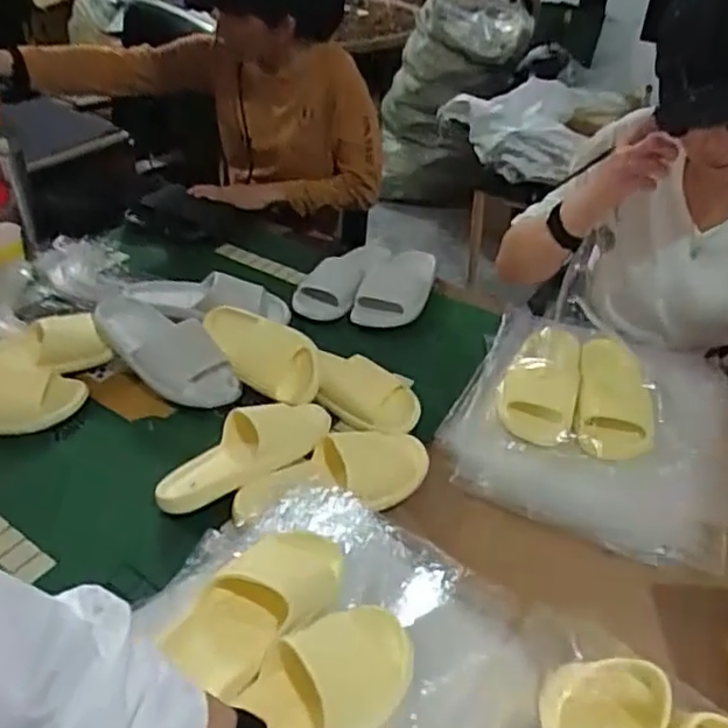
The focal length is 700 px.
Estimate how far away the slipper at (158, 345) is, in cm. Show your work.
Edges: (113, 296), (224, 406)
Real size across the line of sight ≈ 23.4 cm
Size in pixels = √((224 − 113)² + (406 − 296)²) = 156 px
Depth = focal length × real size / size in pixels = 700 × 23.4 / 156 = 105.0 cm
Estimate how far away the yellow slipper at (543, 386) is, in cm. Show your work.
Edges: (551, 326), (529, 444)
Real size across the line of sight ≈ 17.5 cm
Size in pixels = √((551 − 529)² + (444 − 326)²) = 120 px
Depth = focal length × real size / size in pixels = 700 × 17.5 / 120 = 102.1 cm
